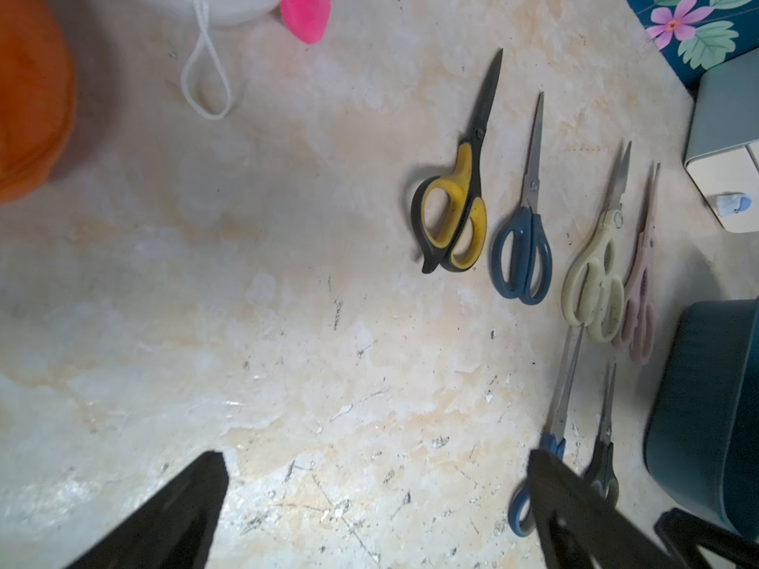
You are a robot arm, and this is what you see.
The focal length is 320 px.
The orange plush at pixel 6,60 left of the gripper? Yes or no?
yes
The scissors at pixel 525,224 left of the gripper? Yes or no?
no
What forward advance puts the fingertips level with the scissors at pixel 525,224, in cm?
18.3 centimeters
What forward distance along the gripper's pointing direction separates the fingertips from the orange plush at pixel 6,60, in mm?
50 millimeters
